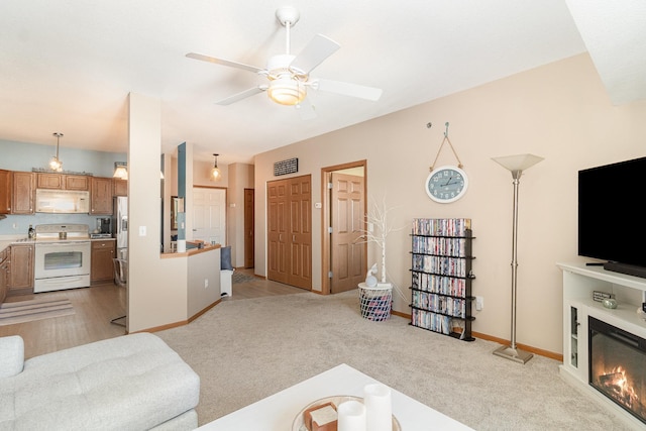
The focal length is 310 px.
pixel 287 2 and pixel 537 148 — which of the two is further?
pixel 537 148

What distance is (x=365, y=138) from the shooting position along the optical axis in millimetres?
4574

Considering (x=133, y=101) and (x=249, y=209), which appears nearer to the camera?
(x=133, y=101)

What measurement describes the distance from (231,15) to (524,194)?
295cm

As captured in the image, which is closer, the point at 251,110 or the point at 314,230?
the point at 251,110

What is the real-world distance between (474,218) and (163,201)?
5.91 metres

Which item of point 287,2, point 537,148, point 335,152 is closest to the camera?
point 287,2

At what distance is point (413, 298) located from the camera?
12.3 feet

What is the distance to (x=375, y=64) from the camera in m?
2.85

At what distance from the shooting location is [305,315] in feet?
13.5

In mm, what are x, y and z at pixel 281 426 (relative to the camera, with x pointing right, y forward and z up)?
(-168, 1260, -846)

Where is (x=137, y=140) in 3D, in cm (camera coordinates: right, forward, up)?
(-205, 348, 83)

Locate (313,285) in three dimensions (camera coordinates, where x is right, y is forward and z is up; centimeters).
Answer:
(-17, 546, -121)

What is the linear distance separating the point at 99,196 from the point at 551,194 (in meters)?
7.41

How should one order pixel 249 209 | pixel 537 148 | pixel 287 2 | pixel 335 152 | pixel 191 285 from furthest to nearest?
pixel 249 209, pixel 335 152, pixel 191 285, pixel 537 148, pixel 287 2

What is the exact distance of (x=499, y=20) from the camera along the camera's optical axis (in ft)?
7.28

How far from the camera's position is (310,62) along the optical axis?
6.46 ft

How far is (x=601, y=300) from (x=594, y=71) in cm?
187

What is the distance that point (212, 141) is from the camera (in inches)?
222

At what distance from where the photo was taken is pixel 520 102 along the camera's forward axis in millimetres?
3049

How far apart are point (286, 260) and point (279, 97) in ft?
14.1

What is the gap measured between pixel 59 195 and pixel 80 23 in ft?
16.6

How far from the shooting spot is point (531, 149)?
300 centimetres
